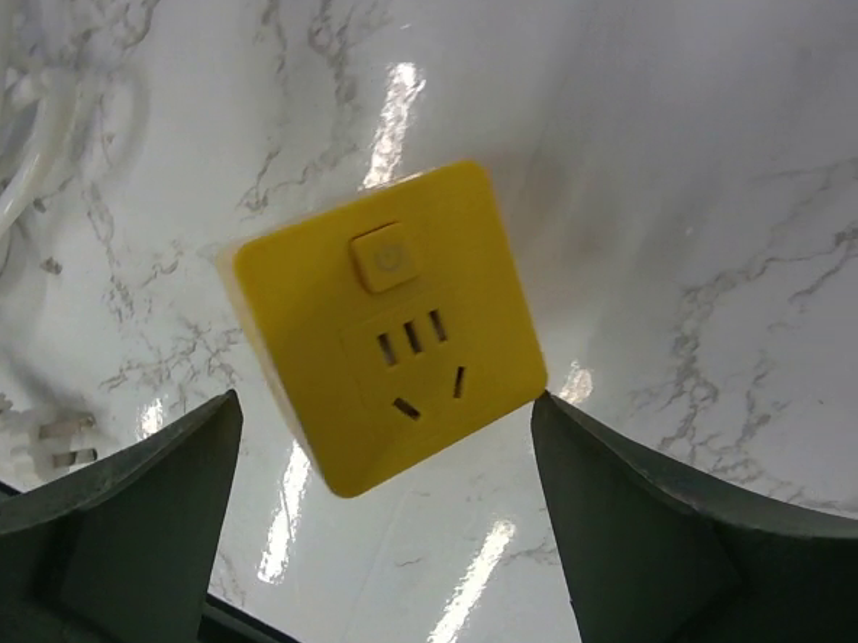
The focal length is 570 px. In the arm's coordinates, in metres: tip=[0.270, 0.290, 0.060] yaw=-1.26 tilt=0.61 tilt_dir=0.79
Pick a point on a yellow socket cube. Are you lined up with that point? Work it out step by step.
Yellow socket cube: at (409, 372)
Going straight down, the gripper lands at: (384, 409)
Offset right in the picture ~ 0.011 m
Offset up in the picture ~ 0.019 m
Picture right, in the arm's axes = (cos(yaw), sin(yaw)) = (cos(-1.26), sin(-1.26)) = (0.306, -0.952)
Picture up, in the arm's axes = (-sin(yaw), cos(yaw)) = (0.952, 0.306)
Move = offset right * picture right + offset up * picture up = 0.011 * (0.306, -0.952) + 0.019 * (0.952, 0.306) = (0.021, -0.005) m
Target = tip + move = (0.270, 0.290) + (0.021, -0.005) = (0.291, 0.285) m
Distance to move = sqrt(0.021**2 + (-0.005)**2) = 0.022 m
Lined up (within 0.02 m)? 0.022 >= 0.02, so no
